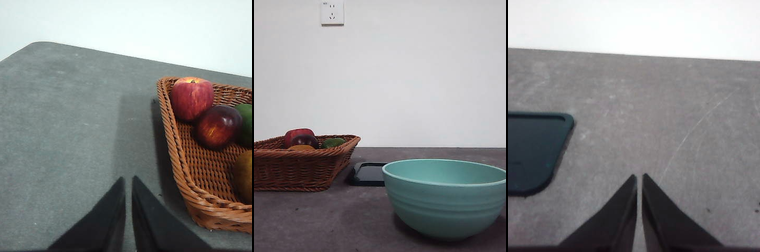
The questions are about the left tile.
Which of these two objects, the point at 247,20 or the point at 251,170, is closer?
the point at 251,170

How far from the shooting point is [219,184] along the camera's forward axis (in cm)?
28.5

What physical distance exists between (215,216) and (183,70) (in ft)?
1.801

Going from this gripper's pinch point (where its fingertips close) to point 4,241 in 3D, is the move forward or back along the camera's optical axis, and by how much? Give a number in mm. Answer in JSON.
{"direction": "forward", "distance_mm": 80}

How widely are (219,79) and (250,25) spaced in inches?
6.58

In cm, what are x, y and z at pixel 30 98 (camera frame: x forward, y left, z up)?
(41.2, 16.3, 4.7)

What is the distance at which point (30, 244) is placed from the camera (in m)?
0.204

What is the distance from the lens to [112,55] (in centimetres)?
69.4

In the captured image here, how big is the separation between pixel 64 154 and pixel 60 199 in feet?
0.232

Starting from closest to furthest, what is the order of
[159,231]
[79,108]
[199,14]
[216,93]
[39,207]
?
[159,231], [39,207], [79,108], [216,93], [199,14]

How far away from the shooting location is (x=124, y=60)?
2.192 feet

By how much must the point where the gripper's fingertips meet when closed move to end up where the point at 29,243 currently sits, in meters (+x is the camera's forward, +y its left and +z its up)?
(0.082, 0.085, -0.070)

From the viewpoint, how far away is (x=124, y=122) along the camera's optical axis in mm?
393

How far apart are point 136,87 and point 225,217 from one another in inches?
14.59

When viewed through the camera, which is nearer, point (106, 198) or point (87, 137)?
point (106, 198)

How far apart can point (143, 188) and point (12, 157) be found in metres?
0.231

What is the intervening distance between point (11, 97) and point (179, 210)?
32.1 cm

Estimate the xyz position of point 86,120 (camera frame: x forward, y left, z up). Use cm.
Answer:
(38.0, 6.2, 0.9)

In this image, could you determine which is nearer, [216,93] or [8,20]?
[216,93]

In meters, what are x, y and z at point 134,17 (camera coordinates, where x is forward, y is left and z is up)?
(0.651, -0.024, 0.295)

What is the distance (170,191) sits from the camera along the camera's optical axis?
27.7cm

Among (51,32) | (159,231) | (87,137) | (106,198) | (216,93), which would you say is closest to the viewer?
(159,231)

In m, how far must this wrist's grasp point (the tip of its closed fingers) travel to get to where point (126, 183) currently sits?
0.161

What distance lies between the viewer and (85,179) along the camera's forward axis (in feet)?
0.904

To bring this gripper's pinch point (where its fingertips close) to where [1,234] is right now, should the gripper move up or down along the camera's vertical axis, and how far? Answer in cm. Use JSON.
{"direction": "down", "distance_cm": 6.4}

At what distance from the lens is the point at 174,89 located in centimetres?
38.8

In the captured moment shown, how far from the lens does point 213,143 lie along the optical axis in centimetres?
32.9
